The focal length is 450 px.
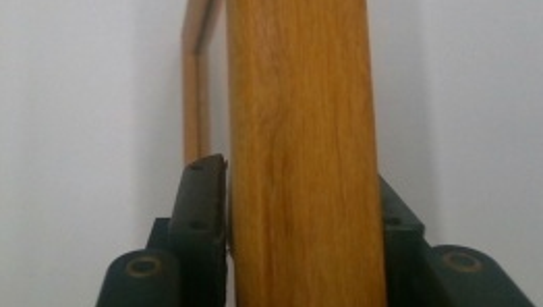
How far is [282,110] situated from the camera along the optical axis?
0.072 metres

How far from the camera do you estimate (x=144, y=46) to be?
20.0 centimetres

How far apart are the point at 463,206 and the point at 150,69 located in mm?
145

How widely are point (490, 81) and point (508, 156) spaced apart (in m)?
0.032

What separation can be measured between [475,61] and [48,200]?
0.637 ft

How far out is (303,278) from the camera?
0.229ft

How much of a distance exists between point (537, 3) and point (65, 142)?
0.695 feet

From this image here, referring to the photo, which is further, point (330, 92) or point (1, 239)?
point (1, 239)

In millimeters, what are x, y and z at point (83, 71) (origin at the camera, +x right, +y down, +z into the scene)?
(-86, -37, 200)

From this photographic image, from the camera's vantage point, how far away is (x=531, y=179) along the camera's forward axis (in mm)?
190

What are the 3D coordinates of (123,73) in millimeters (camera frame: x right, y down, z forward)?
(-67, -36, 199)

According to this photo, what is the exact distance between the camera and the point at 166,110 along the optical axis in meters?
0.197

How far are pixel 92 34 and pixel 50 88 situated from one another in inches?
1.23

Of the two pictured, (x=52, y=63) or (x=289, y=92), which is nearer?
(x=289, y=92)

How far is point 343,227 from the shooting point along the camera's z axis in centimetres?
7.2

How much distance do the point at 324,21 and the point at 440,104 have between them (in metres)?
0.135

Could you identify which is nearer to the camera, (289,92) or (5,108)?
(289,92)

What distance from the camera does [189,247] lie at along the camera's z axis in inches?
3.15

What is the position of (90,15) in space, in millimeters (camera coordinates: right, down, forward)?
(-84, -64, 202)

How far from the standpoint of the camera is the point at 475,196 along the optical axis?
189 mm

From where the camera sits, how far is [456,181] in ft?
0.624
